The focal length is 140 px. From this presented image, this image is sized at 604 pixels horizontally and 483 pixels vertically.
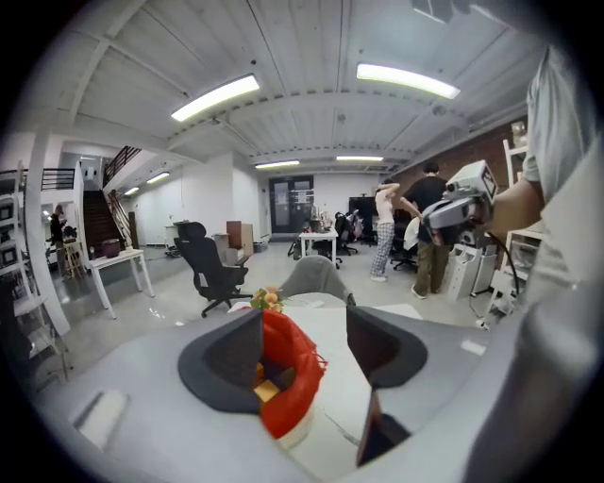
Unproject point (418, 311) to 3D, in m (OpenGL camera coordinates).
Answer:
(1.347, -0.868, -1.321)

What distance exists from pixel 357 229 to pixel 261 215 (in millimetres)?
3273

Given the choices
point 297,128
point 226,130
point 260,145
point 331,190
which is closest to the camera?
point 226,130

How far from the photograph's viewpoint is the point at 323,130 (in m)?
2.620

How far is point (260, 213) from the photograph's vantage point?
16.129 feet

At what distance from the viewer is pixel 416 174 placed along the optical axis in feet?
10.951

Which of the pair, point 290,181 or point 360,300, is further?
point 290,181

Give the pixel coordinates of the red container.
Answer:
[293, 363]

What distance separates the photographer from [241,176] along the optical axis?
3557mm

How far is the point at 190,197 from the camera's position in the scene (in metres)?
3.300

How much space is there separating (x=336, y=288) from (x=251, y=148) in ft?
12.461

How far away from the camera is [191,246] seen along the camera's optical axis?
107.9 cm

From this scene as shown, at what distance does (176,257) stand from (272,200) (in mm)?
3706

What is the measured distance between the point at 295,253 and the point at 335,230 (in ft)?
3.725

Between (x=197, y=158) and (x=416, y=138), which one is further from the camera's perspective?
(x=197, y=158)

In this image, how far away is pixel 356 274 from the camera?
2484 mm

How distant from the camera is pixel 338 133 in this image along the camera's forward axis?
2717mm

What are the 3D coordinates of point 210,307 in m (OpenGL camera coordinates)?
(-1.118, -0.807, -1.412)
